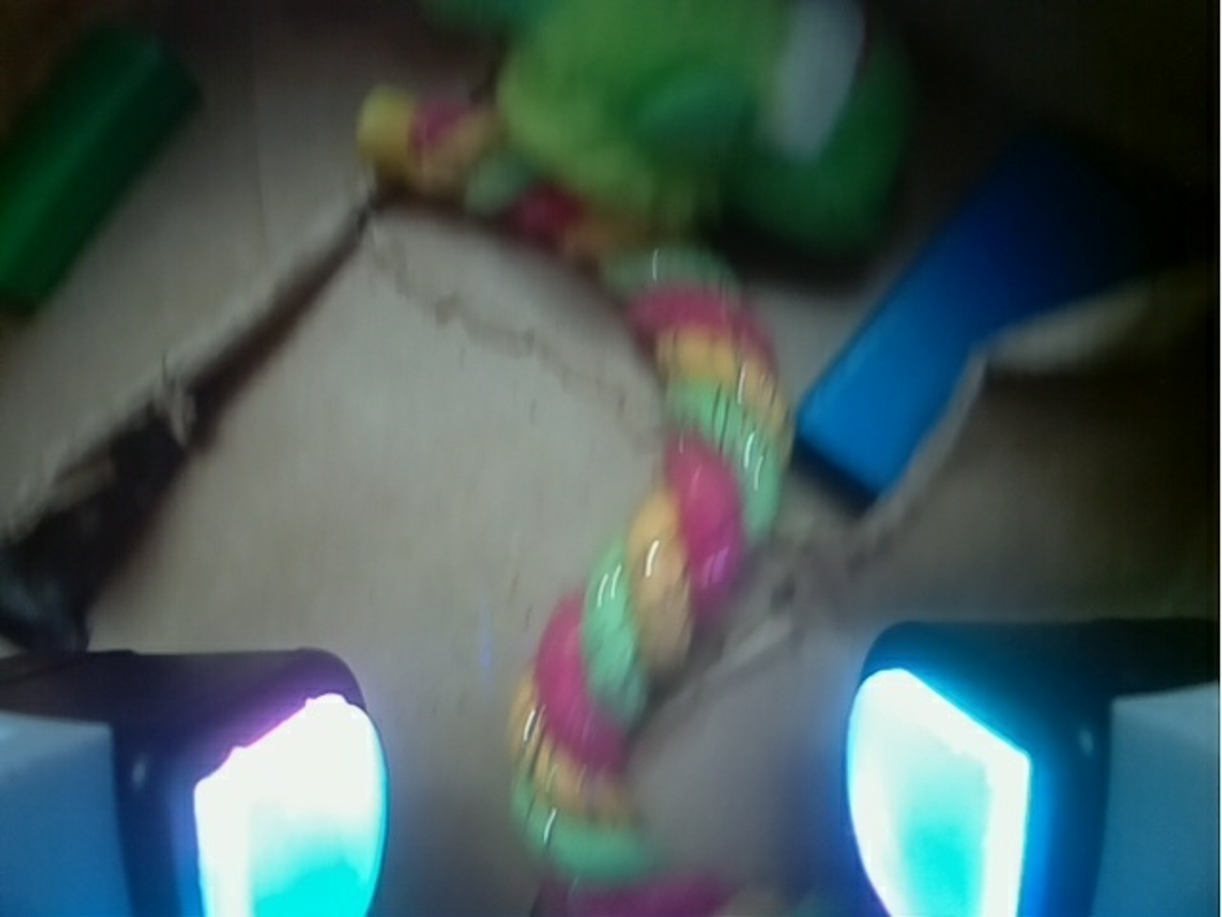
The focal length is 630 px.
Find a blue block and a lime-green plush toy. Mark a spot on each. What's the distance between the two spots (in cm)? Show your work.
Blue block: pixel (1045, 237), depth ≈ 9.3 cm
Lime-green plush toy: pixel (684, 113), depth ≈ 7.6 cm
Difference across the image ≈ 6.0 cm
Depth difference = 9.3 − 7.6 = 1.7 cm
Distance = √(difference across the image² + depth difference²) = √(6.0² + 1.7²) = 6.2 cm
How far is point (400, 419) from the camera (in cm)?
11.4
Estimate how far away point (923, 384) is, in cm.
9.1
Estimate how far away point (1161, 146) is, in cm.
8.7
